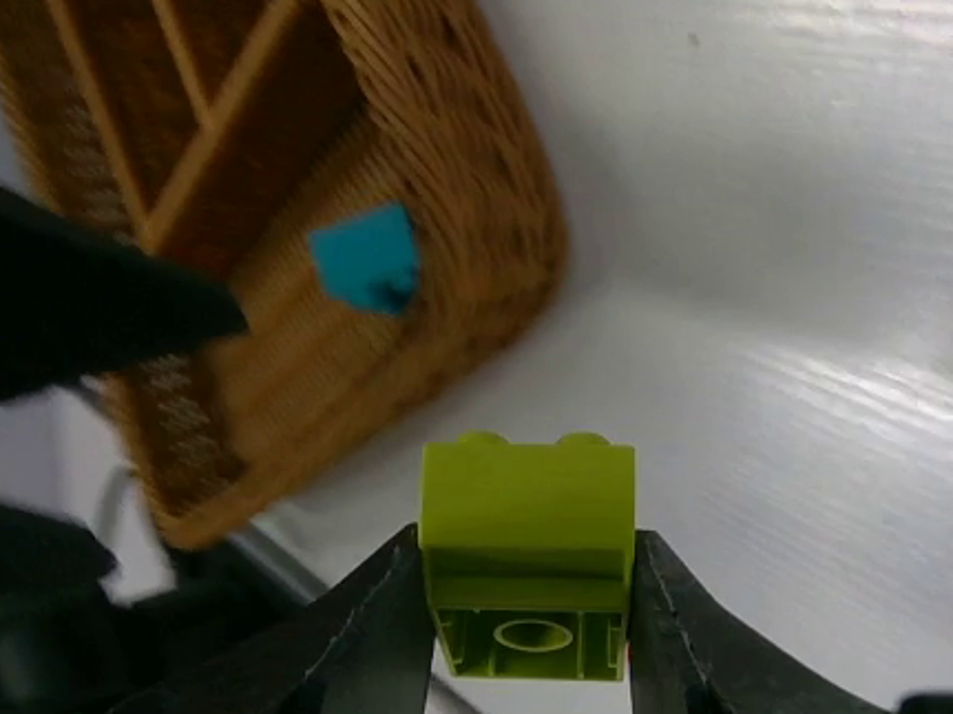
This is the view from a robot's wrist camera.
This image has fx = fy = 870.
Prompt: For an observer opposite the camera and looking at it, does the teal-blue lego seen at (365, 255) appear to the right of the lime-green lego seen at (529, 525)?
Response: yes

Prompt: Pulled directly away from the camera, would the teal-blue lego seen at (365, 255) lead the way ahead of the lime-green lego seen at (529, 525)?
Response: yes

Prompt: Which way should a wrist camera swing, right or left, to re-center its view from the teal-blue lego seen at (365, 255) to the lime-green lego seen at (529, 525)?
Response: right

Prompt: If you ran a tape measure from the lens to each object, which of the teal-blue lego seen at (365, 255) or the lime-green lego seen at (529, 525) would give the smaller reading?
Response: the lime-green lego

